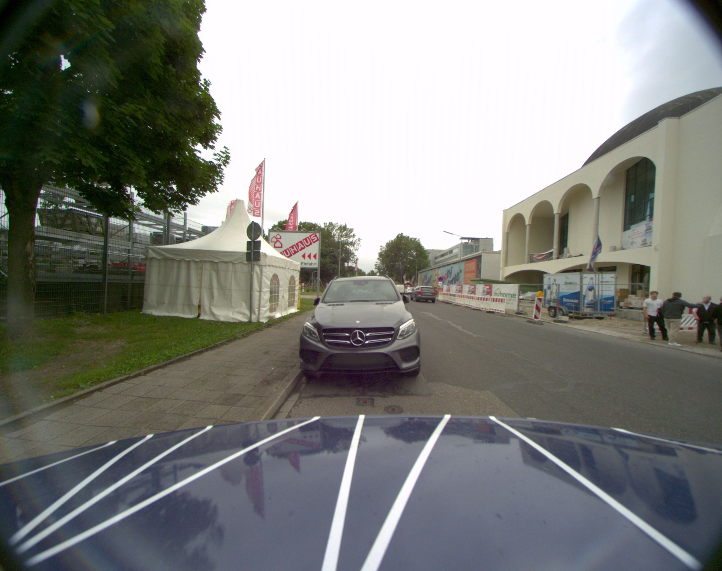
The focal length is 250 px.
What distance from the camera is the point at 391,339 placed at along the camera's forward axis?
11.7ft

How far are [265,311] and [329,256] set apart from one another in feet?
178

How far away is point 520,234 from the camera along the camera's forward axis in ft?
105

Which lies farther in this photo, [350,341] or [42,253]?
[42,253]

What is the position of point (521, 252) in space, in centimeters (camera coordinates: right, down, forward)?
(2004, -448, 3196)

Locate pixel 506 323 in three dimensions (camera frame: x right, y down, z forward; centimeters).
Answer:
(682, 166, 1199)

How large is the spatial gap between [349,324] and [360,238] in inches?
2689

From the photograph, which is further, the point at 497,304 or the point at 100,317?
the point at 497,304

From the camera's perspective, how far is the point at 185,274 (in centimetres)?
849

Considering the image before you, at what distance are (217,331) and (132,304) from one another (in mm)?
5440

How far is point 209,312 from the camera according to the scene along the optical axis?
26.9 feet

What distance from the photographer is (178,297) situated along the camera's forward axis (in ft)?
27.7

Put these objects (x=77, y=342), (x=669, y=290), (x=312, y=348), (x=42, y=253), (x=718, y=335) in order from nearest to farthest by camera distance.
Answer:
(x=312, y=348) → (x=77, y=342) → (x=718, y=335) → (x=669, y=290) → (x=42, y=253)

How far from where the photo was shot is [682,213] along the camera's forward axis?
14.3m

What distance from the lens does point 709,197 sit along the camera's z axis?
1320cm

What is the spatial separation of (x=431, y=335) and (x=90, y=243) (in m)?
11.3

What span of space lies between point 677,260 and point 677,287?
4.90 feet

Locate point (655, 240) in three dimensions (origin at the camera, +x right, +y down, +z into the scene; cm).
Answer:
(1728, -284, 1497)

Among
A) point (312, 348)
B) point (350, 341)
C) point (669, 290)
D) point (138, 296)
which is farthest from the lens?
point (669, 290)

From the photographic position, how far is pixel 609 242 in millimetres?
20054

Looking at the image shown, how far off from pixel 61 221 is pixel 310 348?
9597 mm

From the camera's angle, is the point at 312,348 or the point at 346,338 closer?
the point at 346,338

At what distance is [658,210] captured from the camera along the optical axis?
14863 mm
